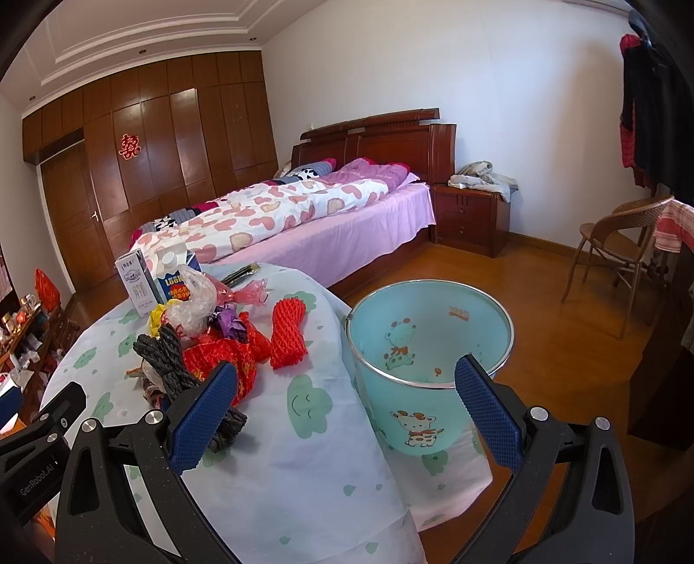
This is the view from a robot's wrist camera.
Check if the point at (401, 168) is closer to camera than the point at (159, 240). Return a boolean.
false
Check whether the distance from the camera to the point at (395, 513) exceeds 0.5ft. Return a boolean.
true
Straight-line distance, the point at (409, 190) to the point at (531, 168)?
3ft
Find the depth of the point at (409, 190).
6ft
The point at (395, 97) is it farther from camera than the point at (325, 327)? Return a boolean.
true
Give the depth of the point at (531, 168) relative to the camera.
5ft
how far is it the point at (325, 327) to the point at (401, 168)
6ft
